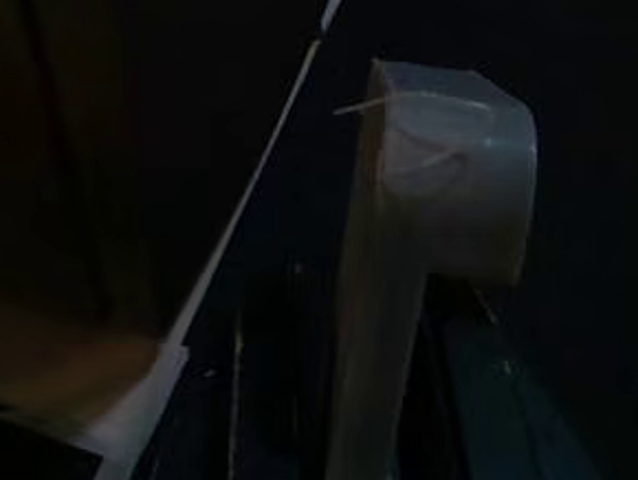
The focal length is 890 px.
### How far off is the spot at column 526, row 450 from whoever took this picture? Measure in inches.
3.1

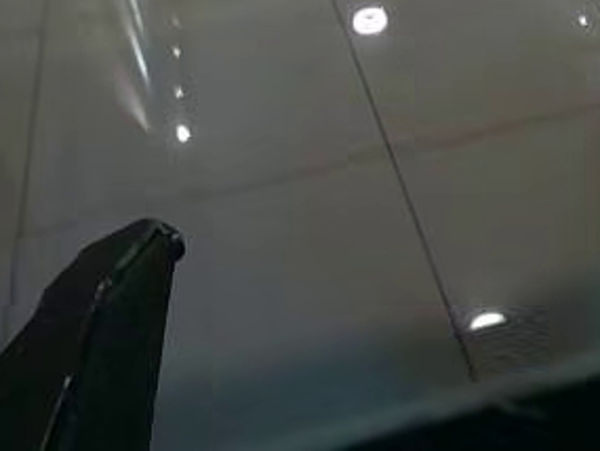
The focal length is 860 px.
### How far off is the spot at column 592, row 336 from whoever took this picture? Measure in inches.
37.7

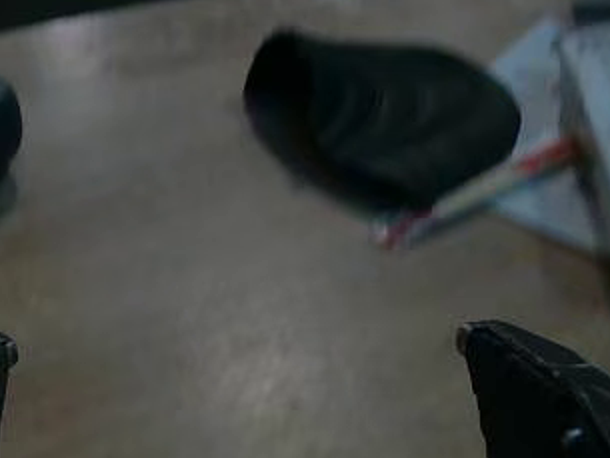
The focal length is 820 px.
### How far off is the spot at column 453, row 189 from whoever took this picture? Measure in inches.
11.7

